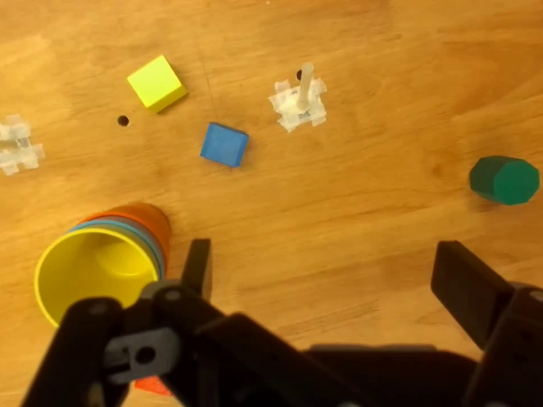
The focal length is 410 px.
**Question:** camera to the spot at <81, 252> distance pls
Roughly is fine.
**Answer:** 31 cm

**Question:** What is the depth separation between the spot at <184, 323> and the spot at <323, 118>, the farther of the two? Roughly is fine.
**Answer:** 27 cm

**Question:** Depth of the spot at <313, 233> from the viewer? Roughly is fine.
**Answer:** 39 cm

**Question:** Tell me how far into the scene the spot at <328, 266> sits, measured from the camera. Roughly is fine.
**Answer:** 40 cm

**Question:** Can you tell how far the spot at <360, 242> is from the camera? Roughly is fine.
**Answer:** 40 cm

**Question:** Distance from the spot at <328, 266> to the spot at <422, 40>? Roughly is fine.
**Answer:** 22 cm

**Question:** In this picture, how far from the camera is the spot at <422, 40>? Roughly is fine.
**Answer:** 36 cm

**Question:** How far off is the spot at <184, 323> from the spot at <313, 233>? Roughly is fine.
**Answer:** 30 cm

